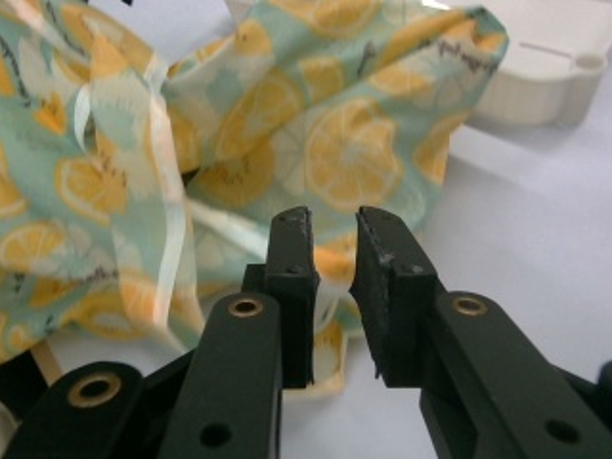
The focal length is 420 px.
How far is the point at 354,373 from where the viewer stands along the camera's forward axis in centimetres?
19.4

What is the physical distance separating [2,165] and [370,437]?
0.617ft

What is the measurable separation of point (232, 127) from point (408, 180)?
0.273 feet

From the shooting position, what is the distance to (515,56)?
0.282 metres

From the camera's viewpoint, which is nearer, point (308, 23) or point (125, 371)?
point (125, 371)

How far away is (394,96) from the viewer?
0.179m

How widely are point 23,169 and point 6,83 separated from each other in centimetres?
4.3

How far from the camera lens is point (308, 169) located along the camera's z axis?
19.1 centimetres

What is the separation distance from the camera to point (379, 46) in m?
0.180

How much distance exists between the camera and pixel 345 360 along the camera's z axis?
19.5 cm

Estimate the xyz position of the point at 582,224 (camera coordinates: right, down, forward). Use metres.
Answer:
(0.137, -0.002, 0.204)

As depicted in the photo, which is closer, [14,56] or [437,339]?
[437,339]

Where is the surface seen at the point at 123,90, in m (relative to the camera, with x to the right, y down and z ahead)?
(-0.064, -0.049, 0.145)

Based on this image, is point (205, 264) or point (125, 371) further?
point (205, 264)

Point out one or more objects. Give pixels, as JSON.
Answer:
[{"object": "cloth", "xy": [96, 173]}]

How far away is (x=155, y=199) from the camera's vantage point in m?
0.144

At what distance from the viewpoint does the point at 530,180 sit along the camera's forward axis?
0.226 meters

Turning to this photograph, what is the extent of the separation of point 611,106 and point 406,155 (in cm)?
14.6
